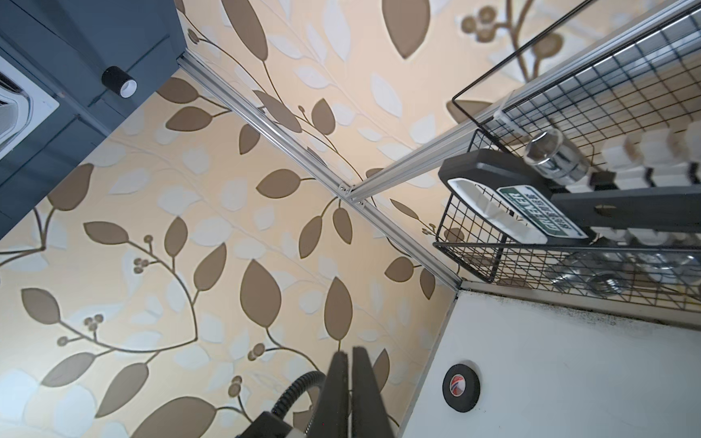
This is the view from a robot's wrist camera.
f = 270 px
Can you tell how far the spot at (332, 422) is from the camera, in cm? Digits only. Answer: 6.5
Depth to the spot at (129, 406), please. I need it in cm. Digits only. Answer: 56.1
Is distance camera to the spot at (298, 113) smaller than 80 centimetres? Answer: Yes
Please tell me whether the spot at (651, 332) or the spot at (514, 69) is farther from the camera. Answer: spot at (651, 332)
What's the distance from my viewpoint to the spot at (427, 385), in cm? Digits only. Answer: 72.8
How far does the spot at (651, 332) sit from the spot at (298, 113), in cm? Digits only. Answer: 70.4
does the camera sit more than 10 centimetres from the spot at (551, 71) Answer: Yes
